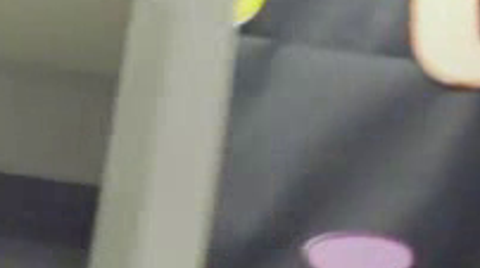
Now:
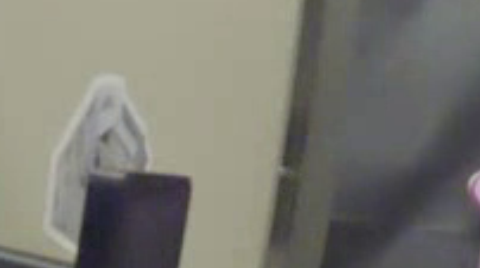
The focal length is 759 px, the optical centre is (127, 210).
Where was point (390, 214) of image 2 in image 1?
out of view
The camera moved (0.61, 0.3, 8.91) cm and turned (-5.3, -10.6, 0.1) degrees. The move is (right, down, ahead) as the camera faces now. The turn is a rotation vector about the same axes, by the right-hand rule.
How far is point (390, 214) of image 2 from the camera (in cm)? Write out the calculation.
In image 1: out of view, so can't triangulate
Depth ≈ 81.7 cm
